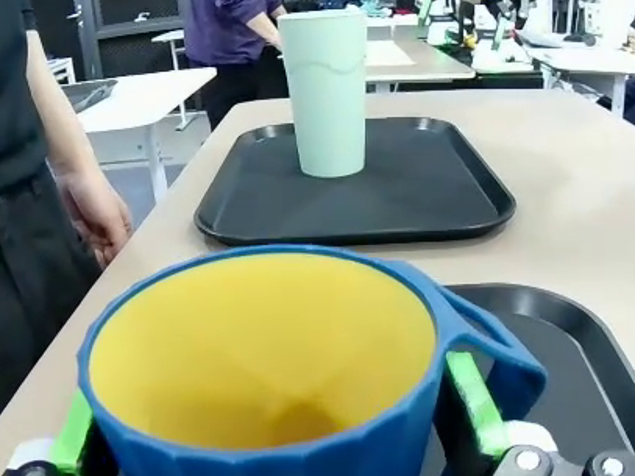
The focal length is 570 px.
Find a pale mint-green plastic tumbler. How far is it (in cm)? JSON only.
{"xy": [323, 44], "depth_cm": 49.3}
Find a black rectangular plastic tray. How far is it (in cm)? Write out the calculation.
Pixel: (425, 188)
Opposite edges: (208, 191), (494, 175)
Size in pixels = sqrt((494 - 208)^2 + (191 - 175)^2) = 286 px
Actual size ≈ 26.1 cm
Depth = focal length * actual size / size in pixels = 570 * 26.1 / 286 = 52.0 cm
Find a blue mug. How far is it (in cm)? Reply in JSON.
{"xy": [261, 380], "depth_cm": 14.4}
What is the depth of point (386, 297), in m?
0.127
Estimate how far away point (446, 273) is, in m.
0.361
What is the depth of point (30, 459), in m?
0.096
